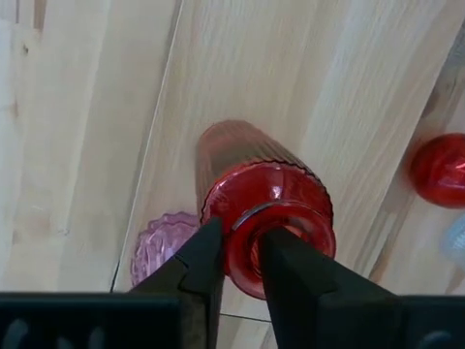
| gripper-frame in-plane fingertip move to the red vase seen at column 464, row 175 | right 19 cm, down 3 cm |
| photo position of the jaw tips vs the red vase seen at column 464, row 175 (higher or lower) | lower |
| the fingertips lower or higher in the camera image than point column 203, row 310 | higher |
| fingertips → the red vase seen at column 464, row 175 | 24 cm |
